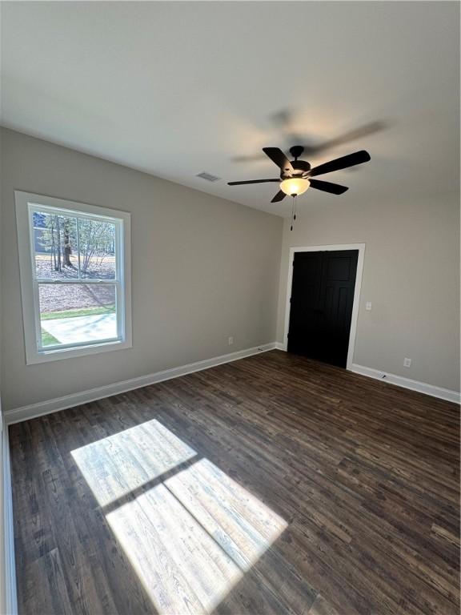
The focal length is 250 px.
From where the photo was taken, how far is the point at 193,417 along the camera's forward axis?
108 inches

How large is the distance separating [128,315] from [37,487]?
1820mm

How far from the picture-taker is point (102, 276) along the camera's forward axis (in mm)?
2975

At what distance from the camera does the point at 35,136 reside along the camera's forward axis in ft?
7.73

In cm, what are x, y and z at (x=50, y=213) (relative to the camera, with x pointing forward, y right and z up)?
(257, -185, 96)

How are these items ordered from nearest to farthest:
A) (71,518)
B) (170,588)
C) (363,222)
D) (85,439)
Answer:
(170,588)
(71,518)
(85,439)
(363,222)

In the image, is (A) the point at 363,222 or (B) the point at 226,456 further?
(A) the point at 363,222

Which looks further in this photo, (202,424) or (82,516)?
(202,424)

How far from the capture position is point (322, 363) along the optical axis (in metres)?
4.62

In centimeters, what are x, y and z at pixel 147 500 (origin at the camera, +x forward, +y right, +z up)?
(174, -57, -133)

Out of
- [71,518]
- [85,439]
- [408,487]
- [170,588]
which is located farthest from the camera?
[85,439]

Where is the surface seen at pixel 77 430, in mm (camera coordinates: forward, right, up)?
(2441, -1487, -1192)

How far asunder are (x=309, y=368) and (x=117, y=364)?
3054 mm

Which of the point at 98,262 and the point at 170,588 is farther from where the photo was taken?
the point at 98,262

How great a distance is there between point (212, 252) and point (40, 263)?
7.27ft

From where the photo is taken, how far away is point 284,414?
290cm

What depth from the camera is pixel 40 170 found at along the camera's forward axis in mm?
2432

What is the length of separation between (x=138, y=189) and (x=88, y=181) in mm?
554

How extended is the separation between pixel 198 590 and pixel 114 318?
262 cm

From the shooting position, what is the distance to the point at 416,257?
359 centimetres

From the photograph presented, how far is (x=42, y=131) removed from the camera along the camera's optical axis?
2.27 m

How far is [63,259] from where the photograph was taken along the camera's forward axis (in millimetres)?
2666

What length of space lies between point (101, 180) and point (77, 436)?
8.73ft
